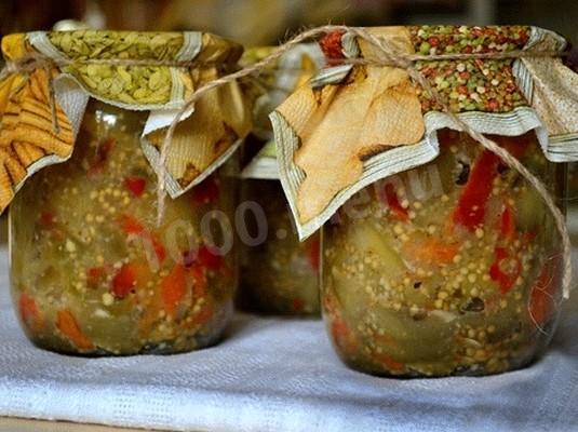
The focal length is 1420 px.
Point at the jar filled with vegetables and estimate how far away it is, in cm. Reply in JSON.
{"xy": [267, 206], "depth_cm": 63.3}
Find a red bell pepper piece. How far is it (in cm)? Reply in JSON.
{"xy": [476, 191], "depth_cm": 50.6}
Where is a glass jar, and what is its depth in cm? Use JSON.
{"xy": [120, 248], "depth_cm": 55.0}
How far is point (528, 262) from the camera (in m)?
0.517
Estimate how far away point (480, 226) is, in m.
0.507
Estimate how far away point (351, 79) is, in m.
0.516
